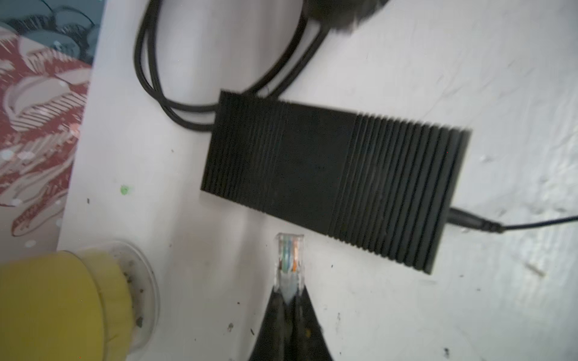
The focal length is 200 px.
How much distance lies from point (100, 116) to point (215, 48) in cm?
16.9

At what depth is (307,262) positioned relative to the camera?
142 mm

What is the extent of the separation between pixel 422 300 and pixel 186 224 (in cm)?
18.3

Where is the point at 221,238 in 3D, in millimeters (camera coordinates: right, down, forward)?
(-55, 48, 169)

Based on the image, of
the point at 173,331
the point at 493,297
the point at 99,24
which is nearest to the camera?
the point at 493,297

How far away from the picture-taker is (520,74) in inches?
4.25

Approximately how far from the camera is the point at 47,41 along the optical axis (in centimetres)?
23.8

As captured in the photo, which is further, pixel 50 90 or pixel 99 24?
pixel 99 24

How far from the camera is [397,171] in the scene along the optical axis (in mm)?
102

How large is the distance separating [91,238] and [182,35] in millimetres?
231

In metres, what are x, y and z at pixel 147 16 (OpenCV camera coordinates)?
(-0.139, -0.149, 0.202)

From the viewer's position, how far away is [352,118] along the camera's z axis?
112mm

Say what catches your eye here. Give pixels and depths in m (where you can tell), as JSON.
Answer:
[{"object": "clear plug", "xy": [289, 258]}, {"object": "switch", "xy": [338, 181], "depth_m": 0.112}]

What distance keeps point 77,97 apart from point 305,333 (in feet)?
1.25

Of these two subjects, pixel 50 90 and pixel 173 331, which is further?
pixel 50 90

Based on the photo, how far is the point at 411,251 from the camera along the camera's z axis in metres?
0.10

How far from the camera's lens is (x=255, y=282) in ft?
0.51

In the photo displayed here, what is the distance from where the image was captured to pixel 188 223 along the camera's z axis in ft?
0.60
